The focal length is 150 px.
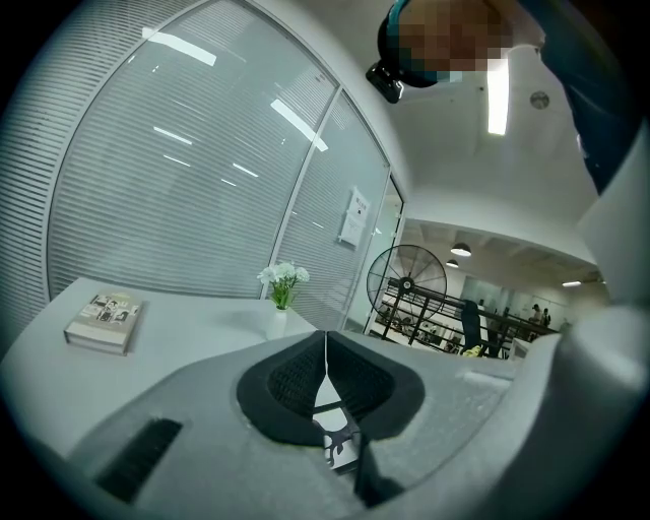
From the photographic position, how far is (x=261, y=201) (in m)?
0.72

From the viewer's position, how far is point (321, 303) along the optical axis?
51.39 inches

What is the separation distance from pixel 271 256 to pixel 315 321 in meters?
0.78

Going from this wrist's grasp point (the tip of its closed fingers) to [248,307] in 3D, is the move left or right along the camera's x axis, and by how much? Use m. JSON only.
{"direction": "left", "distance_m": 0.382}

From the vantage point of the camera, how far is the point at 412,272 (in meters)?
1.41

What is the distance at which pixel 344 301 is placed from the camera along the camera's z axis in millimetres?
1597

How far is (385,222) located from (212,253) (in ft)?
6.59

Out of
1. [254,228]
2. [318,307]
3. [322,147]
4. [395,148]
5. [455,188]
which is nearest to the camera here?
[254,228]

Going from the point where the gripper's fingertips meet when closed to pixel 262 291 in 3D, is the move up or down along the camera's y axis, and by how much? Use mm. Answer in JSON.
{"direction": "down", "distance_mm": 142}

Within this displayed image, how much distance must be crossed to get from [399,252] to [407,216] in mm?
1395

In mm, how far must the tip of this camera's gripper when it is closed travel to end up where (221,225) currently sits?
719

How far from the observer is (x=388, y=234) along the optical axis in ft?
7.20

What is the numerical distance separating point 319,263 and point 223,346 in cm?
86.1

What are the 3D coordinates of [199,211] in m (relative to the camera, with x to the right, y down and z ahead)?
(-0.529, -0.194, 0.522)

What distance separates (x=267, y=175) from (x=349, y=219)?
784mm

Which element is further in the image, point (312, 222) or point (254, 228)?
point (312, 222)

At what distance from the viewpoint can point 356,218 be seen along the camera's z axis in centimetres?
137.6

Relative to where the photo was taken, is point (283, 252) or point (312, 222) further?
point (312, 222)

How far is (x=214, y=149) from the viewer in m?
0.49

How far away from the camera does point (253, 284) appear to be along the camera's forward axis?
79.1 cm

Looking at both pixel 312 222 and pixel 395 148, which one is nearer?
pixel 312 222

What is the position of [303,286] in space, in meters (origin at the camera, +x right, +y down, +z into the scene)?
(-0.164, 0.210, 1.090)

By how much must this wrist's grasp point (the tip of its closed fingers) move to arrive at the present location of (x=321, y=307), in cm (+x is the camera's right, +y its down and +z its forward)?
(-4.7, 38.4, 120.9)

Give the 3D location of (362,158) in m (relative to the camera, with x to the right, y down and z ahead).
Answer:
(0.329, -0.903, 1.234)

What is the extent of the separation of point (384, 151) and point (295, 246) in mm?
1481

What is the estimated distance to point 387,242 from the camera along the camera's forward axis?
2231 millimetres

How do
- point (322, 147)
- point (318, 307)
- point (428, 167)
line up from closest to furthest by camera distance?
point (322, 147), point (318, 307), point (428, 167)
